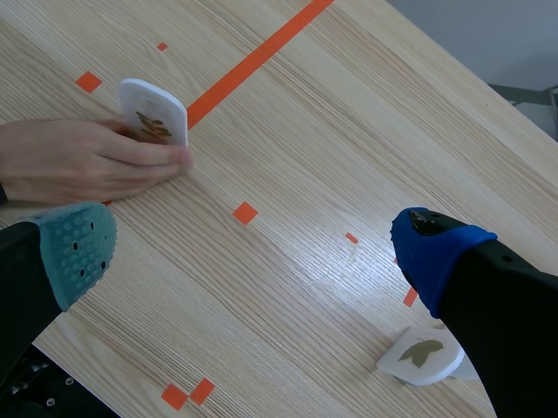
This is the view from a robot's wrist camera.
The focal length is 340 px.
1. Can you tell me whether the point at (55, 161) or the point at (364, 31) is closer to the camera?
point at (55, 161)
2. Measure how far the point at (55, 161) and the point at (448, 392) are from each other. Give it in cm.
43.5
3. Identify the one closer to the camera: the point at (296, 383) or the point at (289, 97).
point at (296, 383)
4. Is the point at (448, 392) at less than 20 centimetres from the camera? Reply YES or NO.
NO.
